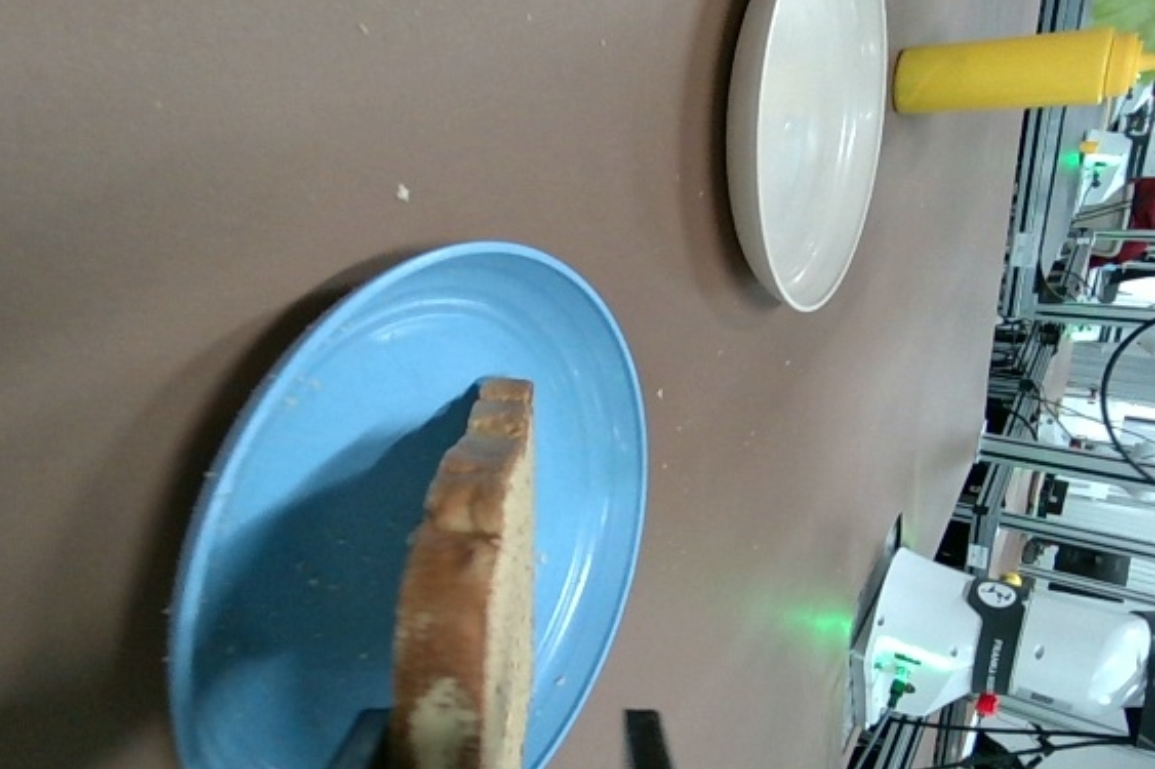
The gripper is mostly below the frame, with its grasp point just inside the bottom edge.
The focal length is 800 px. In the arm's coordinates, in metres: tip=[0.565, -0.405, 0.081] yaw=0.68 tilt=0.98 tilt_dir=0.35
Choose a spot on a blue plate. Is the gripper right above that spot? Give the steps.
Blue plate: pixel (306, 544)
Where the gripper would land: (256, 620)
Error right in the picture ~ 0.020 m
Error up in the picture ~ 0.015 m
Picture right, in the arm's axes = (cos(yaw), sin(yaw)) = (cos(0.68), sin(0.68)) = (0.778, 0.629)
Picture up, in the arm's axes = (-sin(yaw), cos(yaw)) = (-0.629, 0.778)
Move = error right * picture right + error up * picture up = 0.020 * (0.778, 0.629) + 0.015 * (-0.629, 0.778) = (0.006, 0.024) m
Goal = tip + move = (0.565, -0.405) + (0.006, 0.024) = (0.571, -0.381) m
Distance to move = sqrt(0.006**2 + 0.024**2) = 0.025 m
Lined up (within 0.02 m)? 0.025 >= 0.02, so no
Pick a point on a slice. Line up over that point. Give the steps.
Slice: pixel (462, 687)
Where the gripper would land: (256, 620)
Error right in the picture ~ -0.017 m, ignoring height (the point only appears right of the landing spot because of the viewpoint)
Error up in the picture ~ 0.029 m, ignoring height (the point only appears below the landing spot because of the viewpoint)
Picture right, in the arm's axes = (cos(yaw), sin(yaw)) = (cos(0.68), sin(0.68)) = (0.778, 0.629)
Picture up, in the arm's axes = (-sin(yaw), cos(yaw)) = (-0.629, 0.778)
Move = error right * picture right + error up * picture up = -0.017 * (0.778, 0.629) + 0.029 * (-0.629, 0.778) = (-0.031, 0.012) m
Goal = tip + move = (0.565, -0.405) + (-0.031, 0.012) = (0.534, -0.393) m
Distance to move = sqrt((-0.031)**2 + 0.012**2) = 0.033 m
Lined up already (within 0.02 m)? 0.033 >= 0.02, so no
